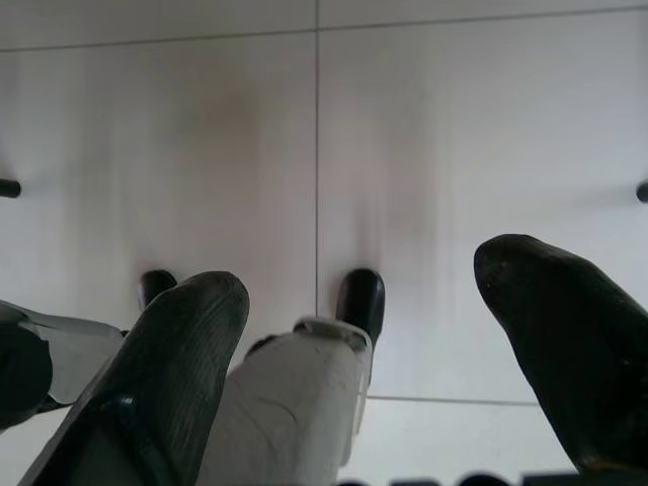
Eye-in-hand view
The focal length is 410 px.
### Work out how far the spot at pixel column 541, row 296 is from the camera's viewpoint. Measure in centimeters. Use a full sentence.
The camera is separated from the spot at pixel column 541, row 296 by 7.9 cm.

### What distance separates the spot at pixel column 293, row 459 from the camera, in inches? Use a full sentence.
From the lens, the spot at pixel column 293, row 459 is about 5.8 in away.

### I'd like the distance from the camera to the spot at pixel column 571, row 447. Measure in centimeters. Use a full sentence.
Relative to the camera, the spot at pixel column 571, row 447 sits at a depth of 7.2 cm.

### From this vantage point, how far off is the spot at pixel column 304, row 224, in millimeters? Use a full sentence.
Relative to the camera, the spot at pixel column 304, row 224 sits at a depth of 648 mm.

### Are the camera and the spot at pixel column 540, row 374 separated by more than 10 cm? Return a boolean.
False

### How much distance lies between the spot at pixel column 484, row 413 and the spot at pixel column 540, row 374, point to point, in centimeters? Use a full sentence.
The straight-line distance between the spot at pixel column 484, row 413 and the spot at pixel column 540, row 374 is 61.4 cm.

